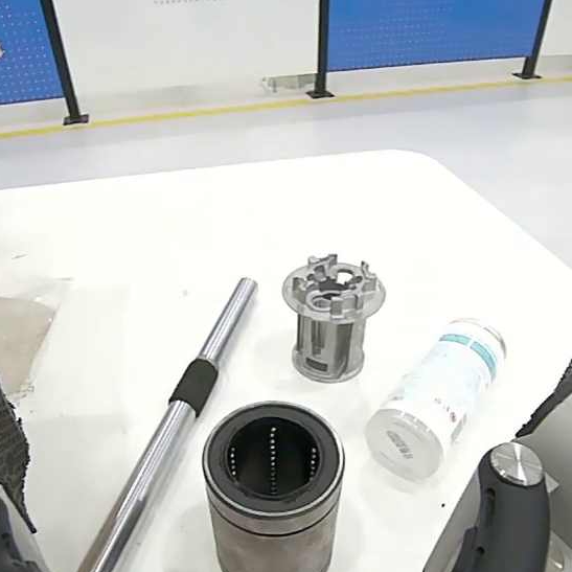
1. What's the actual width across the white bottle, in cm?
about 3.7 cm
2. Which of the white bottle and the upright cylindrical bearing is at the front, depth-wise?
the upright cylindrical bearing
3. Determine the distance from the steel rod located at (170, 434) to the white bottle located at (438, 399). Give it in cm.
about 13.3 cm
